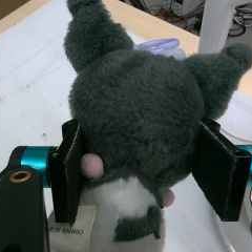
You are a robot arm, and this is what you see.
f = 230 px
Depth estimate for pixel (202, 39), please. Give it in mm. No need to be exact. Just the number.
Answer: 182
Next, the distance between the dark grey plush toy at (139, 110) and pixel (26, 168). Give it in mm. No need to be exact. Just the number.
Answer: 43
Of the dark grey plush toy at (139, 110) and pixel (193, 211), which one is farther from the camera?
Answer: pixel (193, 211)
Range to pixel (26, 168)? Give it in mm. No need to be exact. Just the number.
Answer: 70
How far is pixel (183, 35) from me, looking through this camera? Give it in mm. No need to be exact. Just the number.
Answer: 405
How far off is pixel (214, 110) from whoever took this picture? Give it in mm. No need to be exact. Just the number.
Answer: 108
